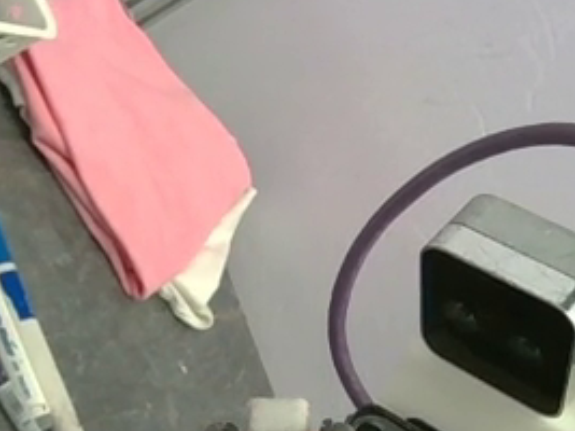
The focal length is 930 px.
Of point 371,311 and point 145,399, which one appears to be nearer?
point 145,399

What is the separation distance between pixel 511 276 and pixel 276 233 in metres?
0.64

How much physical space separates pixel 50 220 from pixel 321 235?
306 millimetres

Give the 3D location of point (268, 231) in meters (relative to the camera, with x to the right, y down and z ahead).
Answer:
(-0.017, 0.016, 0.843)

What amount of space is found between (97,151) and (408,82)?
31.8 cm

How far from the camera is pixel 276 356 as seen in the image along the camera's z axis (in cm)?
81.3

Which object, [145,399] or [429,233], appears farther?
[429,233]

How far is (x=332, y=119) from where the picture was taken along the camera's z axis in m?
0.84

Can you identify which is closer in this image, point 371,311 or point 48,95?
point 48,95

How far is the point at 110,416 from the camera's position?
20.62 inches

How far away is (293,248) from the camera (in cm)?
83.0

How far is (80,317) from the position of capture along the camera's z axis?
1.799ft

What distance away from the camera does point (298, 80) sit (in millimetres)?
863

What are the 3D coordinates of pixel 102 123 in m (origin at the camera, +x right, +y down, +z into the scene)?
(-0.122, -0.058, 0.625)

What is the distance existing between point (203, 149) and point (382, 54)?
20.1 centimetres

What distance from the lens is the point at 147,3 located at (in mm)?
924

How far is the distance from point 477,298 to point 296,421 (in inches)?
3.67

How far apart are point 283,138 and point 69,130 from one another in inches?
11.59

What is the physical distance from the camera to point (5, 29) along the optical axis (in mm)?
452

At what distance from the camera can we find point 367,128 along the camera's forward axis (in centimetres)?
82.9

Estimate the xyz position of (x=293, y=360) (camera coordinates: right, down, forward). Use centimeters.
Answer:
(0.6, 12.8, 80.6)
